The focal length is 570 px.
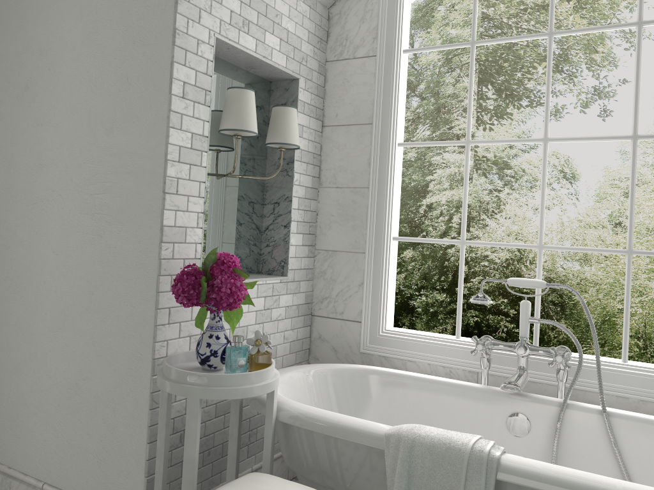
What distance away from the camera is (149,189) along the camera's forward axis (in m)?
2.32

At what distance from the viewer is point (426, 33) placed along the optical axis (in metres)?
8.48

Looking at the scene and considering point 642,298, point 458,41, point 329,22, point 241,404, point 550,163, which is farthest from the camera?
point 458,41

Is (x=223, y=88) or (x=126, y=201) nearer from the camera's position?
(x=126, y=201)

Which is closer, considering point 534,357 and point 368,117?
point 534,357

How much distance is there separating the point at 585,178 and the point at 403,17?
5120 mm

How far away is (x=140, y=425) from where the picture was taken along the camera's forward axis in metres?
2.28

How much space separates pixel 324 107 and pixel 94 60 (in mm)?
1305

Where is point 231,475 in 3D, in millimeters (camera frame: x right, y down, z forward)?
(-389, 1038, 2306)

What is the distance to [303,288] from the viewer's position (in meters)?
3.23

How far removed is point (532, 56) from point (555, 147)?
4.26ft

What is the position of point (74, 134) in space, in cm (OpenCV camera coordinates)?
(-115, -39, 258)

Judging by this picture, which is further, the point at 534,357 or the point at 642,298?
the point at 642,298

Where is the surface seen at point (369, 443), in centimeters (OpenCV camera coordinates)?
(14, 74, 189)

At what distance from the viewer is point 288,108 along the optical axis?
2.88 m

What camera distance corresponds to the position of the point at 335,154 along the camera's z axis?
329 centimetres

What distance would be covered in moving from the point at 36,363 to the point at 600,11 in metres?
7.56

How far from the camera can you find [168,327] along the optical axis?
2322 millimetres

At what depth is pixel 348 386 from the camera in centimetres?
276

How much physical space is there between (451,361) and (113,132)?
6.43 ft

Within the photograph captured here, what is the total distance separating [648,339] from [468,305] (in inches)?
87.4

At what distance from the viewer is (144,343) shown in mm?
2296

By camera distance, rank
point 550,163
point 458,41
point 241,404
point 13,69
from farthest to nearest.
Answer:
point 458,41 > point 550,163 > point 13,69 > point 241,404
